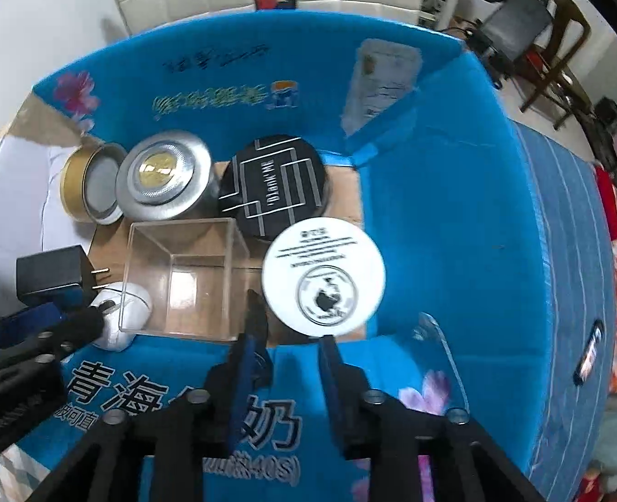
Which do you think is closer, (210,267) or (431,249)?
(431,249)

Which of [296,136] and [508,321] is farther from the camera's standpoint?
[296,136]

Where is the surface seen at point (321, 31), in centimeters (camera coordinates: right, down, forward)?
(1.1, -13.0, 12.9)

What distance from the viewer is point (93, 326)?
0.372 feet

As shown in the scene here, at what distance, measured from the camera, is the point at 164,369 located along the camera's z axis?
5.53 inches

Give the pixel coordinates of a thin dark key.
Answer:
[254, 317]

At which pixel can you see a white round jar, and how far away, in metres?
(324, 275), 0.150 metres

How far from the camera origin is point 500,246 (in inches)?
4.32

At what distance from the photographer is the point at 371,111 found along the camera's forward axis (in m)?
0.175

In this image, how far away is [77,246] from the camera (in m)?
0.140

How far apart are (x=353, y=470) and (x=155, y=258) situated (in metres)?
0.175

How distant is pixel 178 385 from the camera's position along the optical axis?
13.1 centimetres

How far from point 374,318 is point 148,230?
0.499 ft

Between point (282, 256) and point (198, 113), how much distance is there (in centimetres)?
12.2

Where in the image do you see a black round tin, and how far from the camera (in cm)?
[273,188], 17.5 cm

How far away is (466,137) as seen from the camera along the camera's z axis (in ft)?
0.423

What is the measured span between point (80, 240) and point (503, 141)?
30.4 cm

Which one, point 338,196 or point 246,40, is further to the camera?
point 338,196

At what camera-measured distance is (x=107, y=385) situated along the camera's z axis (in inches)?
4.66

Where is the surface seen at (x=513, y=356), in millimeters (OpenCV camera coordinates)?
(92, 44, 93)

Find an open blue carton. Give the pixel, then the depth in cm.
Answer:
(446, 188), 14.1 cm
